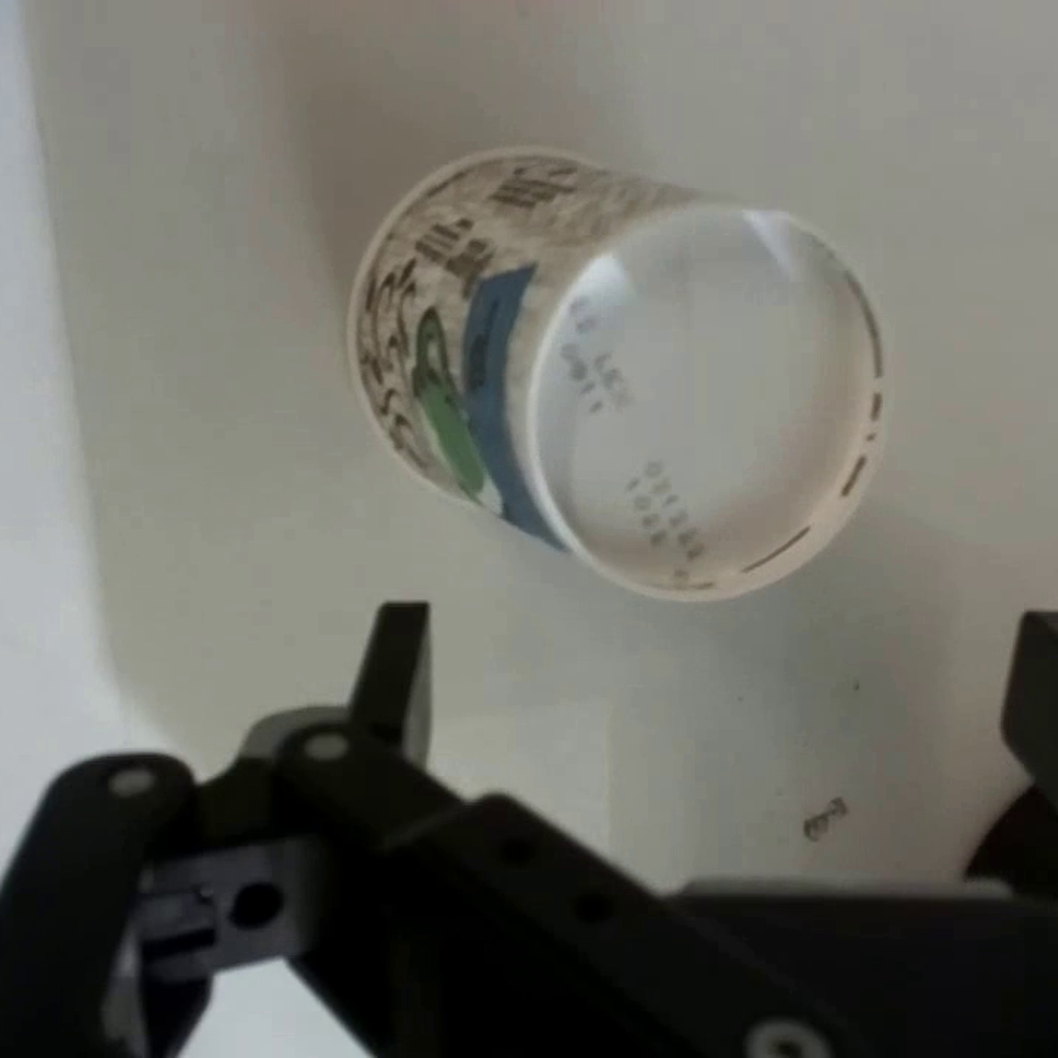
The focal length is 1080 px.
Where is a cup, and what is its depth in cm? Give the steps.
Position in the image: (704, 397)
Edge pixels: (569, 553), (665, 183)
Size in pixels = √((665 − 569)² + (553 − 183)²) = 382 px
Real size ≈ 5.4 cm
Depth = focal length × real size / size in pixels = 1080 × 5.4 / 382 = 15.3 cm
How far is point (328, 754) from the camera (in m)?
0.113
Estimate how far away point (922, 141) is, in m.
0.283
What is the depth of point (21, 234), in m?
0.237
